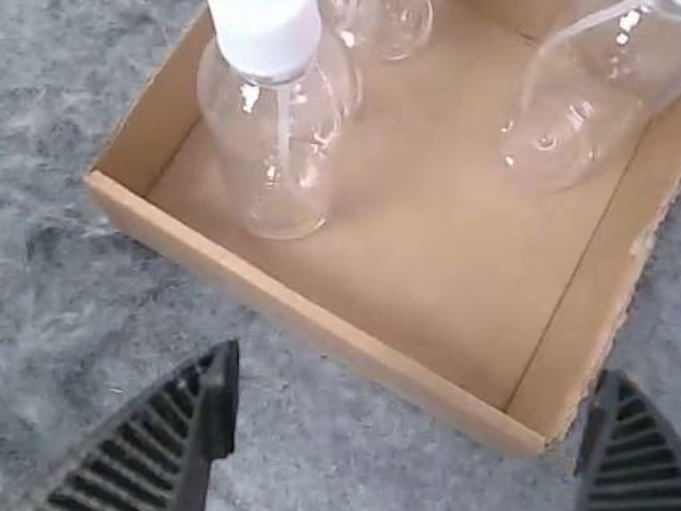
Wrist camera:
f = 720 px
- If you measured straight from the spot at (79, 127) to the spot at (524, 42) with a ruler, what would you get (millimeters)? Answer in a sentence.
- A string stretched from the spot at (79, 127) to the spot at (524, 42) would measure 179 mm.
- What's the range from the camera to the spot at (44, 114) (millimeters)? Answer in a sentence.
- From where the picture was taken, the spot at (44, 114) is about 273 mm away.
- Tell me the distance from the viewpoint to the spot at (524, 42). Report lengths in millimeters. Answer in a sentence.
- In this image, the depth of the spot at (524, 42) is roughly 294 mm.
